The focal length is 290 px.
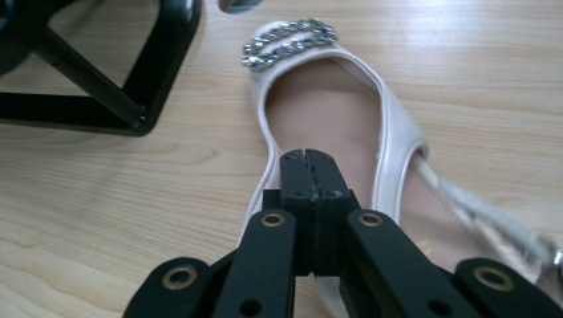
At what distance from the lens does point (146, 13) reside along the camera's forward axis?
29.8 cm

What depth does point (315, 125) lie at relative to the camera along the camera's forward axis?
7.41 inches

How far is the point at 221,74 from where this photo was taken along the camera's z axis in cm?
23.6

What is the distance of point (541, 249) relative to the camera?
0.122 meters

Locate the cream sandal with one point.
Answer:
[332, 106]

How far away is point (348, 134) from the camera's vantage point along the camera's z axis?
0.178m

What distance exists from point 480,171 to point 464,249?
0.053 m

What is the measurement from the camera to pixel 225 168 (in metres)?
0.198

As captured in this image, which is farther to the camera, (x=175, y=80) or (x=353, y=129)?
(x=175, y=80)

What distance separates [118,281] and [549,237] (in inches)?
9.41

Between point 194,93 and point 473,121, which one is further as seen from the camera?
point 194,93

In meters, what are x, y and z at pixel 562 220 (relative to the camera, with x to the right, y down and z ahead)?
(0.137, 0.030, 0.140)

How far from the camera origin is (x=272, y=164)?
18.5 cm

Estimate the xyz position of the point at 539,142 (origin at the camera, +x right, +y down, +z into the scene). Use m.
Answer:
(0.142, -0.009, 0.158)

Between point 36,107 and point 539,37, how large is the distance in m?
0.395

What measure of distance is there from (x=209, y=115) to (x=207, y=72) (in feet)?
0.148

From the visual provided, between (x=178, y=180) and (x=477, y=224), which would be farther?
(x=178, y=180)

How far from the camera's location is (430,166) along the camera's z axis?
166 millimetres
